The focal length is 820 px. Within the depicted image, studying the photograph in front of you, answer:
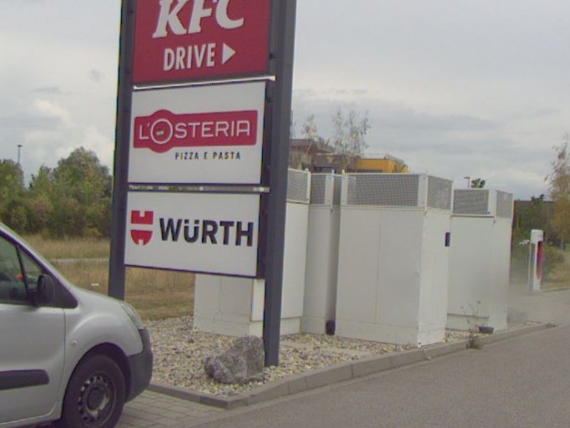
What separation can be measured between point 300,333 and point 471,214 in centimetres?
423

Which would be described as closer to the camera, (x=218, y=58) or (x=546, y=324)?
(x=218, y=58)

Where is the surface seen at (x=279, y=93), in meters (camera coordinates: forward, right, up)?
(8.79, -0.06, 1.22)

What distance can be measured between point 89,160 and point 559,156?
132 ft

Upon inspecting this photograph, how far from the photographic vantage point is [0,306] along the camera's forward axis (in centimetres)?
517

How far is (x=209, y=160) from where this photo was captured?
9122 millimetres

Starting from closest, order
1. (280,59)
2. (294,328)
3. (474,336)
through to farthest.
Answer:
(280,59), (294,328), (474,336)

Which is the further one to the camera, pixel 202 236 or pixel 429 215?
pixel 429 215

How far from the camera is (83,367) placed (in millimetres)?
5839

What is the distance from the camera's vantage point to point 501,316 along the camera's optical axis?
1505 centimetres

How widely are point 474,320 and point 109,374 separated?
26.5ft

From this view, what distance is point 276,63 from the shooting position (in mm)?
8584

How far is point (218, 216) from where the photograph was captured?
9126 mm

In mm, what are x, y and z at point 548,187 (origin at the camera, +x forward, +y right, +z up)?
(69510, 21467, 1996)

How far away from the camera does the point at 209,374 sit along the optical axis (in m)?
7.97

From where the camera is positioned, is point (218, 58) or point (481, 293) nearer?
point (218, 58)

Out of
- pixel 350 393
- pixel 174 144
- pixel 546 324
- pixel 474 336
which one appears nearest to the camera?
pixel 350 393

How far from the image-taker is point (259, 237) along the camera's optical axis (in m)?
8.79

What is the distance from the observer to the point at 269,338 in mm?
10065

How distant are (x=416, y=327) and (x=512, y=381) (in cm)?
254

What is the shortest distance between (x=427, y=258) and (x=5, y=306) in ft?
24.1

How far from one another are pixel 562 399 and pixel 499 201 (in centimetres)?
677

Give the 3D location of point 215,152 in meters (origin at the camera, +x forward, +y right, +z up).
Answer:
(9.07, -0.78, 0.65)
